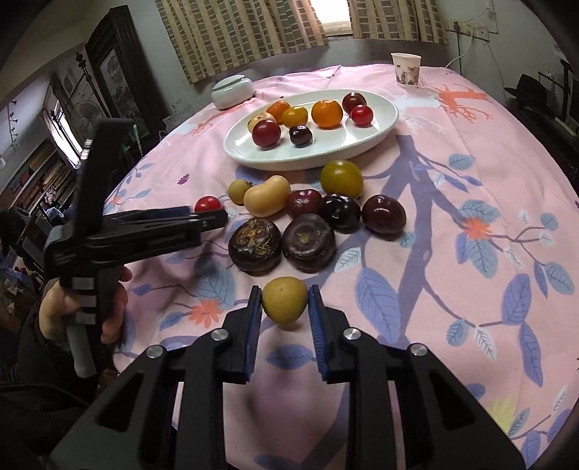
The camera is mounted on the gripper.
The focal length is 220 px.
[request] Nearer to camera: point 165,111, or point 241,219?
[reply] Point 241,219, I think.
[request] Which one is deeper in the image, point 360,194 or point 185,122?
[reply] Point 185,122, by depth.
[request] camera distance: point 182,77 less than point 443,88? Answer yes or no.
[reply] no
[request] how about point 319,261, is it farther than 0.4m from the camera
Answer yes or no.
[reply] no
